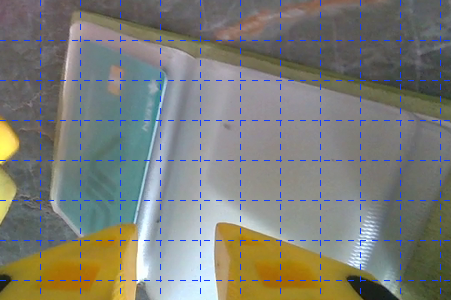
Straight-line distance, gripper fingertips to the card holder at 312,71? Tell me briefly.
6.3 cm, roughly.
